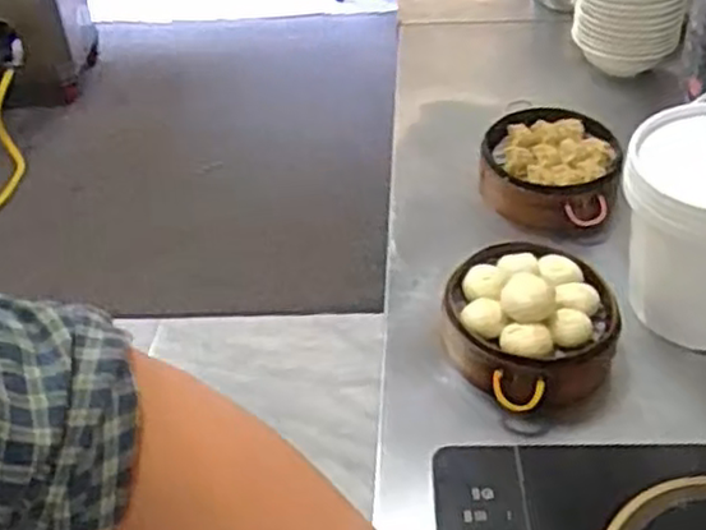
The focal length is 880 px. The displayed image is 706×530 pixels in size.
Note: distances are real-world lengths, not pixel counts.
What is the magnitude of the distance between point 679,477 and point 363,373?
52.39 inches

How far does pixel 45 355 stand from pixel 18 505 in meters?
0.056

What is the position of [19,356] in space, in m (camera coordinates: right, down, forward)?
(-0.125, 0.034, 0.338)

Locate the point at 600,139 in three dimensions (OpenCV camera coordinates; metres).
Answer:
(0.306, -0.154, 1.063)

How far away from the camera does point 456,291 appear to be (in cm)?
90.8

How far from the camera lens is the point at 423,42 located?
1.517 m

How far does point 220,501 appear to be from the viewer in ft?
1.223

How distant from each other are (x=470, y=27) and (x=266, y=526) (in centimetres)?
123.1

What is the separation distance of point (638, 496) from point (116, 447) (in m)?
0.471

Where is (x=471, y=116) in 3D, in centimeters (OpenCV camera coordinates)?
(22.4, -27.9, 162.5)

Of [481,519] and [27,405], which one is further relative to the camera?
[481,519]

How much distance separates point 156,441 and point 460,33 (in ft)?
4.054

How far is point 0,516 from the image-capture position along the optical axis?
31.4cm

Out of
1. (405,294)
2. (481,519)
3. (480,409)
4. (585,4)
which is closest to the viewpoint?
(481,519)

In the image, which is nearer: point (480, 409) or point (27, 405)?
point (27, 405)

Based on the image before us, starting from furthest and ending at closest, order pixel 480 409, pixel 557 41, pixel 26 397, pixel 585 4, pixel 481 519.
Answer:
pixel 557 41 → pixel 585 4 → pixel 480 409 → pixel 481 519 → pixel 26 397

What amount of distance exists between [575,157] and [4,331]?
0.831m

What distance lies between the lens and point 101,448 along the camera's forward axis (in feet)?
1.120

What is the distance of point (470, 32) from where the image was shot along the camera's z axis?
58.05 inches

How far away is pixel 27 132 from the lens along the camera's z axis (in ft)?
9.012

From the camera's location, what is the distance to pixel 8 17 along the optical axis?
8.302 feet

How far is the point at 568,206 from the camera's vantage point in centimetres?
100.6
